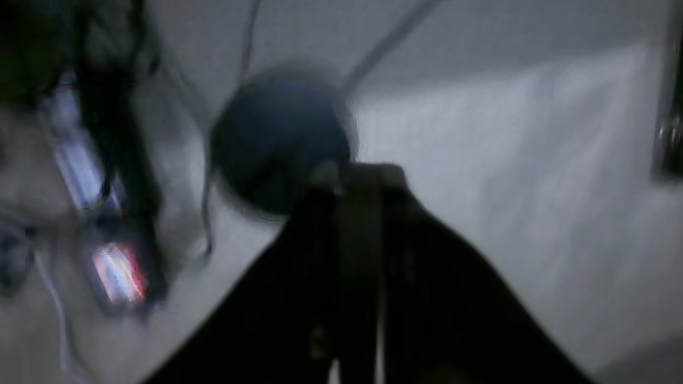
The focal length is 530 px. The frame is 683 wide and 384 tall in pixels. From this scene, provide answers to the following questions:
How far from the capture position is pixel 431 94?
848 mm

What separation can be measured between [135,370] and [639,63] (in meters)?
1.01

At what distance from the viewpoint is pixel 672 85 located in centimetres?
92.8

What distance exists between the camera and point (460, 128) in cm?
87.7

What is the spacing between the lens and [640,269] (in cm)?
105.6

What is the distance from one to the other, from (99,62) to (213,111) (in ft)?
0.51

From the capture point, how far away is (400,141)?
864 mm

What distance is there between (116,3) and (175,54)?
90mm

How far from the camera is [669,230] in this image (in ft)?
3.40

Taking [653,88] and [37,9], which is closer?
[37,9]

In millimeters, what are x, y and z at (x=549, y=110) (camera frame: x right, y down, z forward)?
(351, -136, 897)

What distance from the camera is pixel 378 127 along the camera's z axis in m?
0.85

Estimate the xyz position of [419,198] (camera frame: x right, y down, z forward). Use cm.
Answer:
(13.4, 1.3, 90.7)

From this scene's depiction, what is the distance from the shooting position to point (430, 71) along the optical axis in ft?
2.74

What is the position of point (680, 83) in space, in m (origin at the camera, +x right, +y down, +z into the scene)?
(0.590, -0.187, 0.919)

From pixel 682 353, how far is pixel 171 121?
1.21 meters

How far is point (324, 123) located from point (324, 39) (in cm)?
11.9

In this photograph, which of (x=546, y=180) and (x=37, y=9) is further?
(x=546, y=180)

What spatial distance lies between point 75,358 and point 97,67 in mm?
486

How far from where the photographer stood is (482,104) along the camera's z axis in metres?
0.87
